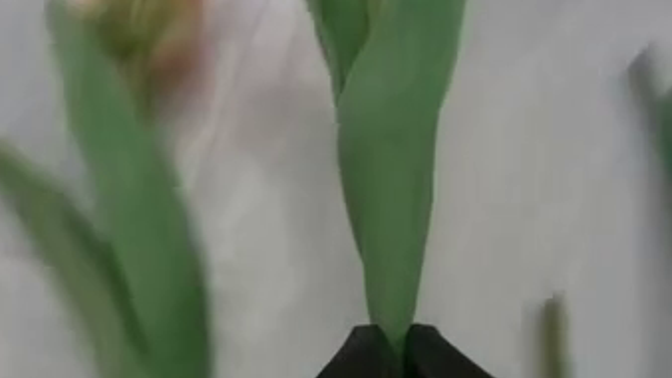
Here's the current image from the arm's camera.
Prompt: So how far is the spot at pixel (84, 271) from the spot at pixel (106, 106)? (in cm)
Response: 4.2

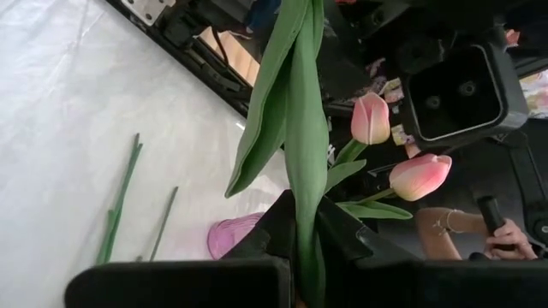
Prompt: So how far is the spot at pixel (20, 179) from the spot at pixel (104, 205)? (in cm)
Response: 7.7

